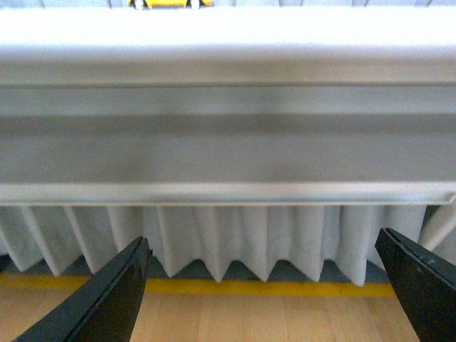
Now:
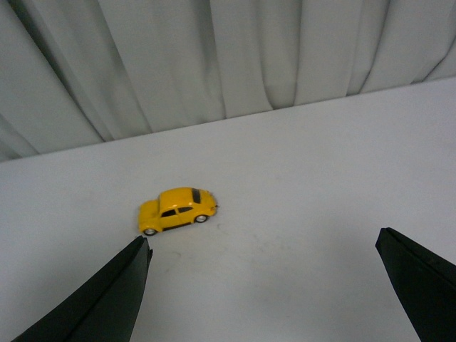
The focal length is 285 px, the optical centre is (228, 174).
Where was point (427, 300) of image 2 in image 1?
on the gripper
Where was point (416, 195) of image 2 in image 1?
hidden
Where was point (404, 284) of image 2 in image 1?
on the gripper
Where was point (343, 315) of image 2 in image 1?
out of view
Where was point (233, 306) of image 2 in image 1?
out of view
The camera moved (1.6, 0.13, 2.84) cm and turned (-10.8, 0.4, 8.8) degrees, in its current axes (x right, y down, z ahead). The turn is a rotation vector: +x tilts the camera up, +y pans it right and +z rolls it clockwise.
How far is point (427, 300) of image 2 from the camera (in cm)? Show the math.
Match in image 1: it moves with the camera, so can't triangulate
Estimated depth ≈ 7.7 cm
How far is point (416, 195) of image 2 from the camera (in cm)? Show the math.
Match in image 1: hidden, so can't triangulate
Estimated depth ≈ 38.8 cm
